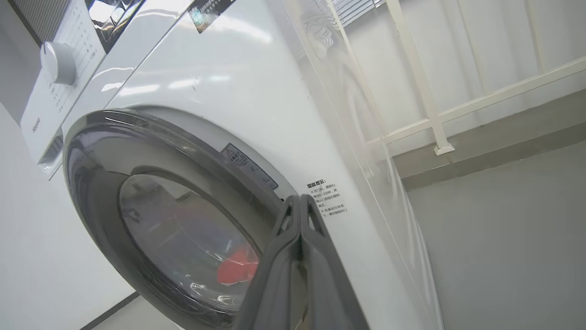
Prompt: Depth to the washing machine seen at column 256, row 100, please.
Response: Roughly 226 mm from the viewpoint.

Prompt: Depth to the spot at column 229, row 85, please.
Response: Roughly 228 mm from the viewpoint.

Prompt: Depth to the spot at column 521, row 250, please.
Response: Roughly 554 mm from the viewpoint.

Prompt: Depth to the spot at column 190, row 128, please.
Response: Roughly 246 mm from the viewpoint.

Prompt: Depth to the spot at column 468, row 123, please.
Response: Roughly 1074 mm from the viewpoint.

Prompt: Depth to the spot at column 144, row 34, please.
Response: Roughly 233 mm from the viewpoint.

